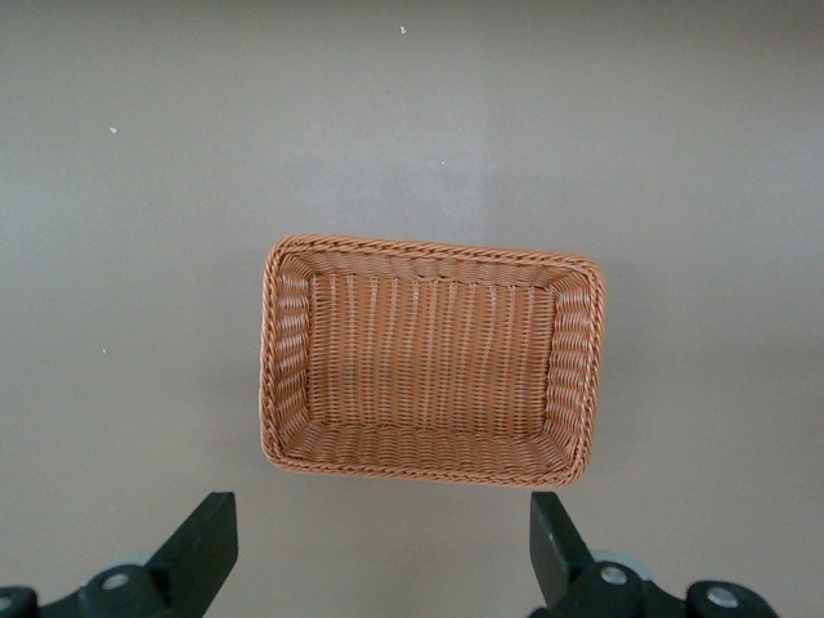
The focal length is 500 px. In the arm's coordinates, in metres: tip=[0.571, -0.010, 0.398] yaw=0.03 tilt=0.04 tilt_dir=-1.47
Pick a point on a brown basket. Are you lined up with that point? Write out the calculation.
Brown basket: at (419, 359)
Going straight down, the gripper lands at: (405, 324)
Offset right in the picture: about 0.014 m
Offset up in the picture: about -0.041 m
Picture right, in the arm's axes = (cos(yaw), sin(yaw)) = (cos(0.03), sin(0.03)) = (1.000, 0.030)
Picture up, in the arm's axes = (-sin(yaw), cos(yaw)) = (-0.030, 1.000)
Move = offset right * picture right + offset up * picture up = 0.014 * (1.000, 0.030) + (-0.041) * (-0.030, 1.000) = (0.015, -0.041) m
Goal = tip + move = (0.571, -0.010) + (0.015, -0.041) = (0.586, -0.051) m
Length of the move = sqrt(0.015^2 + (-0.041)^2) = 0.044 m
Lined up (within 0.02 m)? 0.044 >= 0.02, so no
